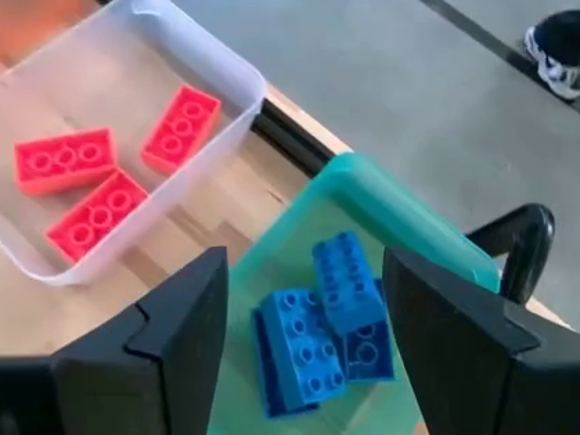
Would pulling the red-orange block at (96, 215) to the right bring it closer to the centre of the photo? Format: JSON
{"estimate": "yes"}
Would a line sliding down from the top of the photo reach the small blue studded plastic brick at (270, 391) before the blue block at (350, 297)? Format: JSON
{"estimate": "no"}
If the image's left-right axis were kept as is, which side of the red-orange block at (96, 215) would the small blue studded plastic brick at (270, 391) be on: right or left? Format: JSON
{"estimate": "right"}
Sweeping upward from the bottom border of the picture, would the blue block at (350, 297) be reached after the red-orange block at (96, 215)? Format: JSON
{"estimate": "no"}
